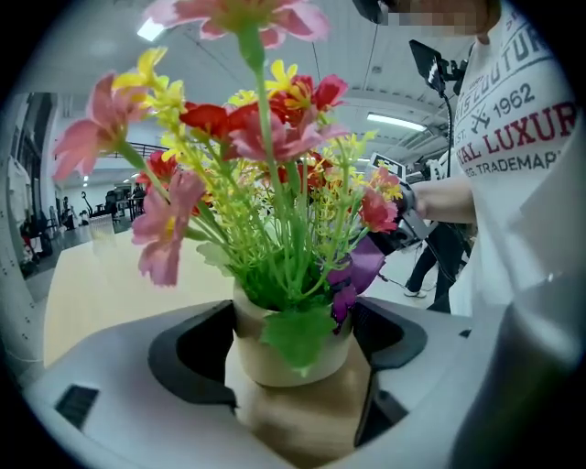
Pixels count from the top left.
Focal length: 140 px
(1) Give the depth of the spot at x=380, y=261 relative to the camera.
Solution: 17.4 centimetres
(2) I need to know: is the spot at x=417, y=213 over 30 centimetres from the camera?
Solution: No
